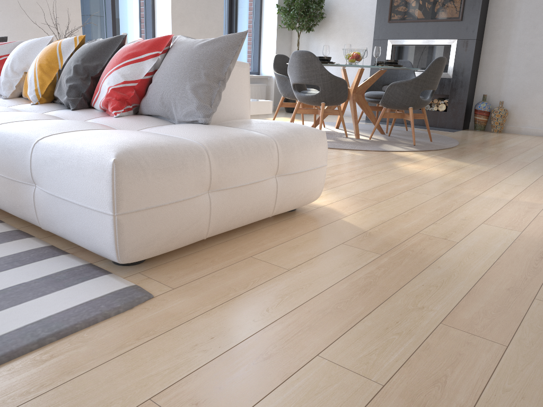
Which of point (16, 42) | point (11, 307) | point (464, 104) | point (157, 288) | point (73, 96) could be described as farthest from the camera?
point (464, 104)

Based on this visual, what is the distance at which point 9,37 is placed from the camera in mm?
4759

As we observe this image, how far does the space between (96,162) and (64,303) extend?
1.42 feet

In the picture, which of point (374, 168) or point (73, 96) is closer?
point (73, 96)

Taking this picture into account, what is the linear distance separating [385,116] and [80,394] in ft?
15.0

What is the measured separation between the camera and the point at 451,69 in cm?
650

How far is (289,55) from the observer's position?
8422 mm

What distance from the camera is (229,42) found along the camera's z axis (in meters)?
2.13

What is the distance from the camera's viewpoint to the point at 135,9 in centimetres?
633

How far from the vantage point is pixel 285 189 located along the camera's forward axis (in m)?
2.13

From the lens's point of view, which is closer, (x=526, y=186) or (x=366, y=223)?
(x=366, y=223)

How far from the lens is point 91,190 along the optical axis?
148 cm

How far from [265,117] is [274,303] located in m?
5.86

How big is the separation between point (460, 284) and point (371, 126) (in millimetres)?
5072

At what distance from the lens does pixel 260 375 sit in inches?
42.8

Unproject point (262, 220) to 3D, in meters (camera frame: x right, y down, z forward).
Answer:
(-0.04, 0.08, 2.21)

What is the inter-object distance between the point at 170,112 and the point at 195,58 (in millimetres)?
276

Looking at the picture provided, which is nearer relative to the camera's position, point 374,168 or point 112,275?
point 112,275

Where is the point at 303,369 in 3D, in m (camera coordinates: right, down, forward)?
(0.08, 0.39, 1.12)

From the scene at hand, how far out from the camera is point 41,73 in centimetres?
273

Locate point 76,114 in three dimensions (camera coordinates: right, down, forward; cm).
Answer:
(-98, -45, 236)

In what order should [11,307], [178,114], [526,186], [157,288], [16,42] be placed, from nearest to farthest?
[11,307] < [157,288] < [178,114] < [526,186] < [16,42]

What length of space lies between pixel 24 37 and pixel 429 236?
4669 millimetres
